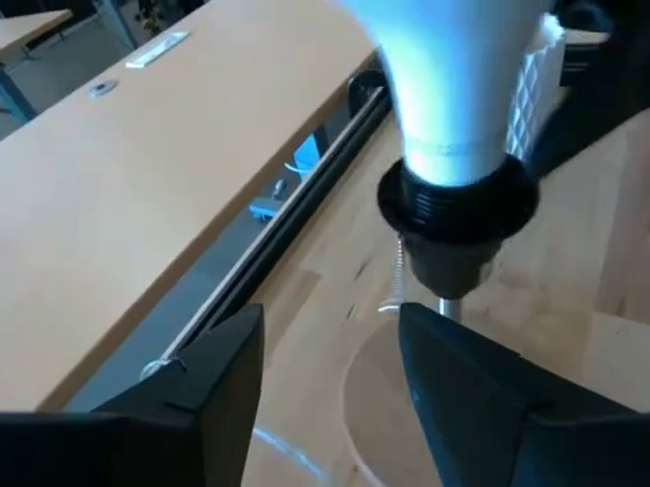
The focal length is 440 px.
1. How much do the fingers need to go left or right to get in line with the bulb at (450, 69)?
The horizontal offset in the image from the tool tip to the bulb at (450, 69) is 3.9 cm to the right.
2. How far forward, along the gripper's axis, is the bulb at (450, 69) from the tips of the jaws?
The forward distance from the fingertips along the tool axis to the bulb at (450, 69) is 5.5 cm.
